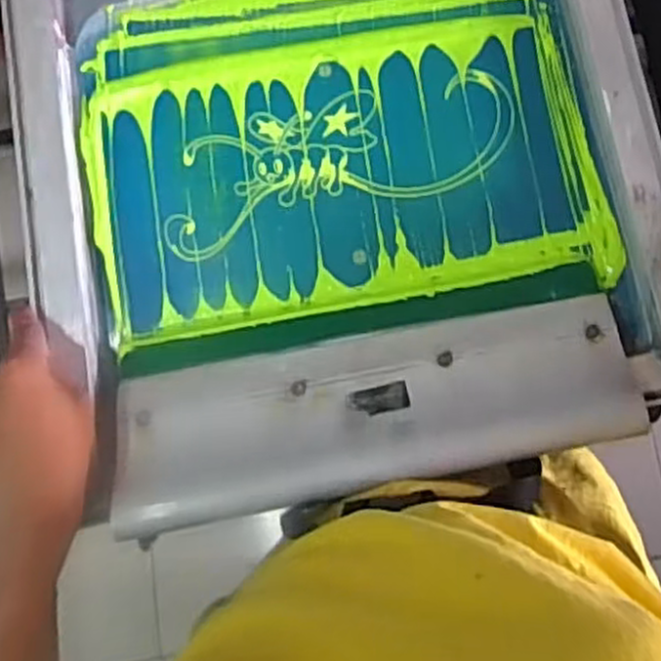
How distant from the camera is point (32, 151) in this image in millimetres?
564

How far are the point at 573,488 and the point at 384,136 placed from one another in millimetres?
290

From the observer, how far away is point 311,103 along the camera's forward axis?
0.566 metres

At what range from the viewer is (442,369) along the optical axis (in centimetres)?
53.1

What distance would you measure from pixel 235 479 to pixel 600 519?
0.240 m

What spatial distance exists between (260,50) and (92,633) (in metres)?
1.142

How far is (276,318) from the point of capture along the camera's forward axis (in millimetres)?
571

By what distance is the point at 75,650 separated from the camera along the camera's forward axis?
56.09 inches

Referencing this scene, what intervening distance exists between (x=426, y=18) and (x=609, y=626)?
43.3 centimetres

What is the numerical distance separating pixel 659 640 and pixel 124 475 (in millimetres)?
344

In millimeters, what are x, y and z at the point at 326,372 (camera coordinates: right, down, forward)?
(0, 23, 542)

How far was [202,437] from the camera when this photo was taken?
543 mm

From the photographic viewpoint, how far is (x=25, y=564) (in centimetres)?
47.9

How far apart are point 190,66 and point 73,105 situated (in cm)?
9.1

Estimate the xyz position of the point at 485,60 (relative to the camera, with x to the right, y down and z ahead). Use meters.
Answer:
(0.122, -0.213, 0.553)

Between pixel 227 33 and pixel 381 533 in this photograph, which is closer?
pixel 381 533

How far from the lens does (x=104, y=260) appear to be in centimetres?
58.0

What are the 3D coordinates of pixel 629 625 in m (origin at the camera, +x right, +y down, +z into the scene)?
(0.119, 0.111, 0.318)

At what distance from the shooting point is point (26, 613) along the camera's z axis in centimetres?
48.1

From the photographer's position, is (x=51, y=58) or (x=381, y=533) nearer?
(x=381, y=533)

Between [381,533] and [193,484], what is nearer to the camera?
[381,533]
